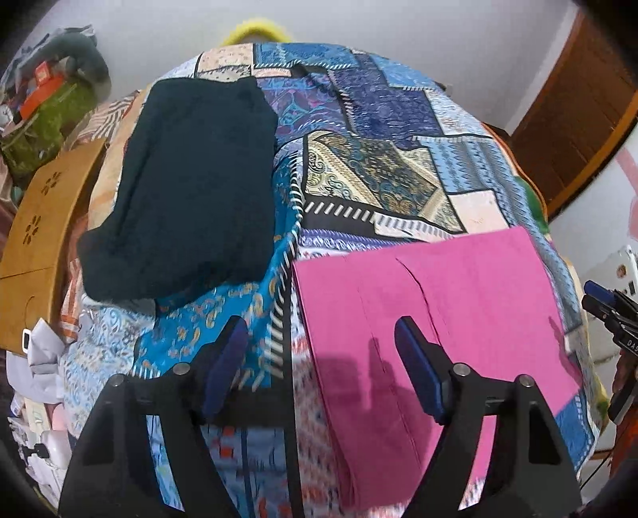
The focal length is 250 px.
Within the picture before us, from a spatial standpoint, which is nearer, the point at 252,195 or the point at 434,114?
the point at 252,195

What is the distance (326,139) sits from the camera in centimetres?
28.3

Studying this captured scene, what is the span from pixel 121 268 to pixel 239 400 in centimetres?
18.0

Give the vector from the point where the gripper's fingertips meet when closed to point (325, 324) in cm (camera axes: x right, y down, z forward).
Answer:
(0.4, 1.2, 3.5)

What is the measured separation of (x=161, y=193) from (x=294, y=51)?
50.5cm

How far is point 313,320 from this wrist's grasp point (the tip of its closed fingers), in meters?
0.037

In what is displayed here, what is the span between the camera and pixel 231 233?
0.625 feet

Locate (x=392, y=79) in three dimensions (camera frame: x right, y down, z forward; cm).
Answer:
(16.5, -40.3, 43.1)

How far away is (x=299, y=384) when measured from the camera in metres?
0.148

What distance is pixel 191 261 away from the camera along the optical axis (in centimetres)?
18.5

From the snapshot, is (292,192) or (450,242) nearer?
(292,192)

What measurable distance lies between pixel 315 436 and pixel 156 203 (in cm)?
25.5

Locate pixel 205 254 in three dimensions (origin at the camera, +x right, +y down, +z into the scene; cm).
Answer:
(-9.4, -0.2, 18.5)

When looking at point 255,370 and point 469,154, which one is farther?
point 469,154

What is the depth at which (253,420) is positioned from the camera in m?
0.126

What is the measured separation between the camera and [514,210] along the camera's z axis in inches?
12.65

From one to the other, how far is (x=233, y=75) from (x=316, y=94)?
18.7 cm

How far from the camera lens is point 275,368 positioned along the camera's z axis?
154 mm

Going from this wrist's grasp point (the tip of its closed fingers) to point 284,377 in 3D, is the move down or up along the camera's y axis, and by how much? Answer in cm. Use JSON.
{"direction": "down", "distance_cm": 4.7}

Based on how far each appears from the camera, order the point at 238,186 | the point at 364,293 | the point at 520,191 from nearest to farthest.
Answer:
the point at 364,293, the point at 238,186, the point at 520,191

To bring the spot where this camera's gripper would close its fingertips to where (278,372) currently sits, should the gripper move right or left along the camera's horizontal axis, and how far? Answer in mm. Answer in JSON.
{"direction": "left", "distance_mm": 28}

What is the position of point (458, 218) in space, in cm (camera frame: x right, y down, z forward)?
(20.9, -5.8, 32.4)

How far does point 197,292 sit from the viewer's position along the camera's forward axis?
0.215m

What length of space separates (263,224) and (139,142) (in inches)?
8.63

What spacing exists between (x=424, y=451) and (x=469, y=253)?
21.7 centimetres

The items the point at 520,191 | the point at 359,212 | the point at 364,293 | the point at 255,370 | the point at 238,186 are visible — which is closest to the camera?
the point at 255,370

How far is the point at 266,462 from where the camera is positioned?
0.351 feet
